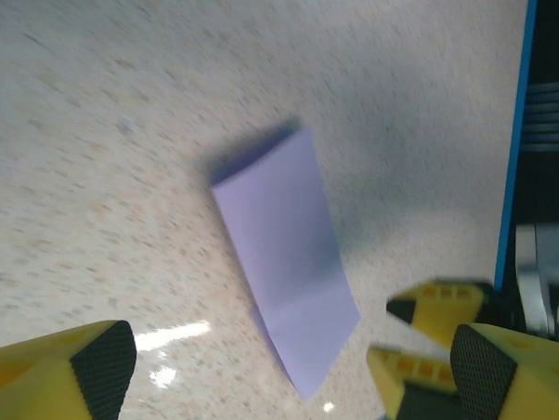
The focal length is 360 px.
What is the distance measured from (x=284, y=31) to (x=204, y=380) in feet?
0.819

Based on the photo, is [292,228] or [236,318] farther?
[292,228]

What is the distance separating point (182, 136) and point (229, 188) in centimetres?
4.6

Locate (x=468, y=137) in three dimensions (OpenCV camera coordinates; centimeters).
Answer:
(26.4, -10.0, 49.5)

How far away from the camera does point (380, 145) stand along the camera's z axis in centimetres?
35.3

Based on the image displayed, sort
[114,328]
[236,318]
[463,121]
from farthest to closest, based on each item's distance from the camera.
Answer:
[463,121] > [236,318] > [114,328]

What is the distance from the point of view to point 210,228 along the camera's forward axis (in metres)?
0.235

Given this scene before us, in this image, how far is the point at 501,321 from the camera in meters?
0.223

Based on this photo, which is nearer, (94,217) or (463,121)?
(94,217)

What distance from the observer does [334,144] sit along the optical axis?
12.10 inches

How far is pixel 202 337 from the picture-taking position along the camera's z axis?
241 millimetres

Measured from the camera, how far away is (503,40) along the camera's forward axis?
21.47 inches

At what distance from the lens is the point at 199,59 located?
0.216 metres

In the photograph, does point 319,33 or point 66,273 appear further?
point 319,33

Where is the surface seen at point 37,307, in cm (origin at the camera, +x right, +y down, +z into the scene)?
(-11.7, 4.7, 17.5)

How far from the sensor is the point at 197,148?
0.223 m

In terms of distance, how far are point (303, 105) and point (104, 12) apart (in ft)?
0.477

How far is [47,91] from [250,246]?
149 millimetres

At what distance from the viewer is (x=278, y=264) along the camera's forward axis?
278 mm

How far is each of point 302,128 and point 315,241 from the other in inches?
3.67

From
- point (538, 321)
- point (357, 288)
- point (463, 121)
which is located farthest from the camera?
point (463, 121)

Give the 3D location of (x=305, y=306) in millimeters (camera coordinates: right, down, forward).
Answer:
(21, 80, 303)

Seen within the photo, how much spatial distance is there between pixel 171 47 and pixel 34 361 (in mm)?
181
